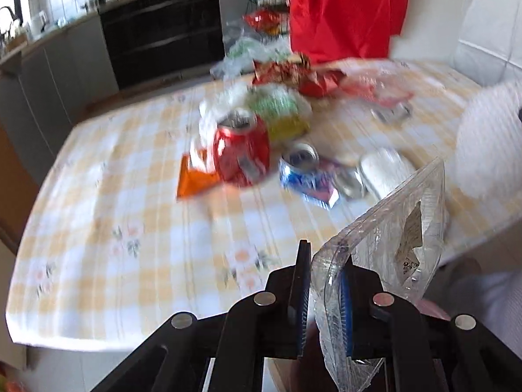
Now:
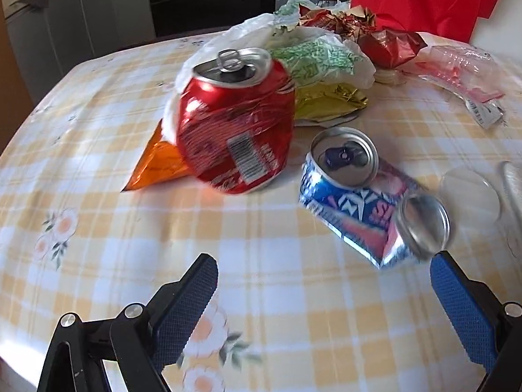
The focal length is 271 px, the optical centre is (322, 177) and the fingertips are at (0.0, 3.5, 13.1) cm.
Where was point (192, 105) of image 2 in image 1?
[221, 146]
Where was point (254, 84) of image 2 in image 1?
[249, 130]
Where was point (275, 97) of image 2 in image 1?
[259, 133]
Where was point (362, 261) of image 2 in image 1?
[319, 208]
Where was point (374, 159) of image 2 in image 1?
[316, 158]
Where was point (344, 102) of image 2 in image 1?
[295, 128]
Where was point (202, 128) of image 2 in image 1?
[227, 154]
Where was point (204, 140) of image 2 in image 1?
[226, 162]
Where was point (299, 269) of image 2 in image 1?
[288, 217]
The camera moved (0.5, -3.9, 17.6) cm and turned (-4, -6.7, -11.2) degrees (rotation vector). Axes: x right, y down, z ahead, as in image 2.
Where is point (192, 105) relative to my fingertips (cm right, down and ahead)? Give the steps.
Same point in image 1: (221, 146)
Lens distortion: too large to triangulate
Depth ≈ 14.3 cm
Right of the camera ≈ -7.7 cm
Down from the camera ≈ -4.2 cm
Offset = (right, down, depth) - fingertips = (-7.7, -4.2, 14.3) - (0.0, 3.5, 13.1) = (-7.7, -7.7, 1.2) cm
Between the fingers? no
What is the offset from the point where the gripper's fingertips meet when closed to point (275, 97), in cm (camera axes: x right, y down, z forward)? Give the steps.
Same point in image 1: (259, 133)
Lens distortion: small
Without the rotation = (259, 133) rotated by (4, 6.7, 11.2) degrees = (302, 106)
Parallax in x = 302 - 275 = 27 px
Pixels from centre = 302 - 322 = -20 px
Depth = (focal length · move right - pixels from centre · move ahead) / parallax = (271 · 0.5 - (-20) · 17.6) / 27 = (135.5 - (-352)) / 27 = 487.5 / 27 = 18.1 cm
Right of the camera ≈ -3.2 cm
Down from the camera ≈ -5.5 cm
Offset = (right, down, depth) - fingertips = (-3.2, -5.5, 18.1) - (0.0, 3.5, 13.1) = (-3.2, -9.0, 5.0) cm
Between the fingers? no
